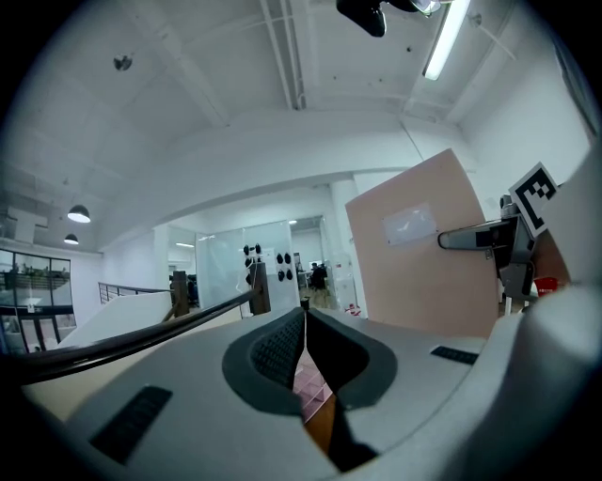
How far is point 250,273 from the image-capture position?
151.3cm

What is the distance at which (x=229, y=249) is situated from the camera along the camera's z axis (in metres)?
3.685

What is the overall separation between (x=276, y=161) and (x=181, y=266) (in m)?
4.393

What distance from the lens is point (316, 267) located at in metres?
5.191

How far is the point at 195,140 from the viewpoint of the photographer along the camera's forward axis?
1897 millimetres

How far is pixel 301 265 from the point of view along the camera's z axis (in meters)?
5.409

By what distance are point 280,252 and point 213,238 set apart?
212.1cm

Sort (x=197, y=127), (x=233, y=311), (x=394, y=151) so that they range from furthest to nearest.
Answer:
(x=197, y=127)
(x=394, y=151)
(x=233, y=311)

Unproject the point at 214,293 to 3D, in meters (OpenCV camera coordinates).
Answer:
(-2.534, 1.574, 3.541)

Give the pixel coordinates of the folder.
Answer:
[423,245]

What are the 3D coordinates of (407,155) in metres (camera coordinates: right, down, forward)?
(1.341, -1.076, 1.427)

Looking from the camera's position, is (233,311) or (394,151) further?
(394,151)

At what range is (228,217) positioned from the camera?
3.780 m

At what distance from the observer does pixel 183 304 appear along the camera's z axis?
1663 mm

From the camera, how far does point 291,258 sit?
3462 mm

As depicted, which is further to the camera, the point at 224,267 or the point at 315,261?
the point at 315,261

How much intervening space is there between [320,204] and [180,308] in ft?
11.735

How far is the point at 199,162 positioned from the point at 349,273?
10.208ft
